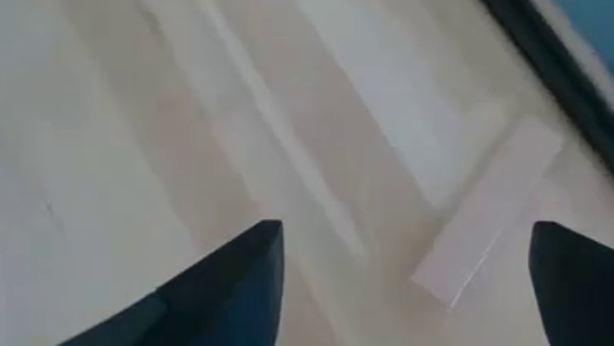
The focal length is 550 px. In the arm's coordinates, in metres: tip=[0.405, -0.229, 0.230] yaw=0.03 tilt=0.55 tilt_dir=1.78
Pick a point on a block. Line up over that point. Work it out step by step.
Block: at (490, 211)
Spot straight below the gripper: (409, 255)
Error right in the picture: about 0.051 m
Error up in the picture: about 0.027 m
Picture right, in the arm's axes = (cos(yaw), sin(yaw)) = (cos(0.03), sin(0.03)) = (1.000, 0.030)
Picture up, in the arm's axes = (-sin(yaw), cos(yaw)) = (-0.030, 1.000)
Move = error right * picture right + error up * picture up = 0.051 * (1.000, 0.030) + 0.027 * (-0.030, 1.000) = (0.050, 0.029) m
Goal = tip + move = (0.405, -0.229) + (0.050, 0.029) = (0.455, -0.200) m
Distance to move = sqrt(0.050^2 + 0.029^2) = 0.058 m
Lined up before the move (within 0.02 m)? 0.058 >= 0.02, so no
